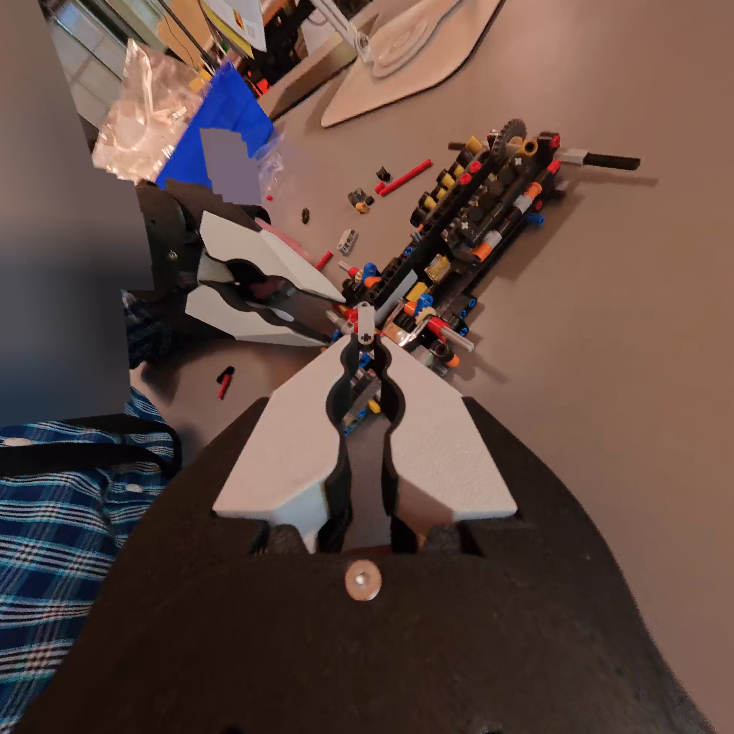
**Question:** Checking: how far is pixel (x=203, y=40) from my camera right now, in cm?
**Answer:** 189.8 cm

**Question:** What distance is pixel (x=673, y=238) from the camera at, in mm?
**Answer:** 130 mm

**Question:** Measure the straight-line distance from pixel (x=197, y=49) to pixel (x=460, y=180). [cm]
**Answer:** 267.4 cm

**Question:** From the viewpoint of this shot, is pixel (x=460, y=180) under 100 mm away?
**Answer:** No

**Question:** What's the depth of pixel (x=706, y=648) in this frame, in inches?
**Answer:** 3.4 in

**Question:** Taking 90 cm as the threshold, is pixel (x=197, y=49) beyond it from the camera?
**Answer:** Yes

